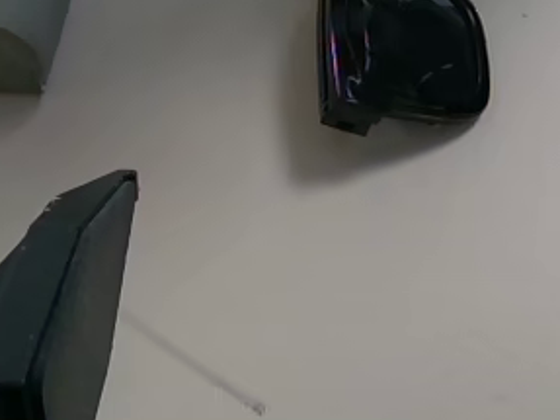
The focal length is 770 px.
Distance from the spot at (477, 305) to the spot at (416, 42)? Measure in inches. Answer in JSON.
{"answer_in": 3.1}

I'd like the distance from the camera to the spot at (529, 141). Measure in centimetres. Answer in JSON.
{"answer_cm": 22.5}

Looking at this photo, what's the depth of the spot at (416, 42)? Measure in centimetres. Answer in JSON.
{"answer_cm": 22.5}

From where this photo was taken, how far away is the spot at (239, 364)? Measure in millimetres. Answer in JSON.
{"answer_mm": 184}

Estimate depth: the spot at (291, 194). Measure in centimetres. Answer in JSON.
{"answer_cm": 21.0}

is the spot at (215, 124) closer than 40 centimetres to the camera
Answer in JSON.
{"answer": true}

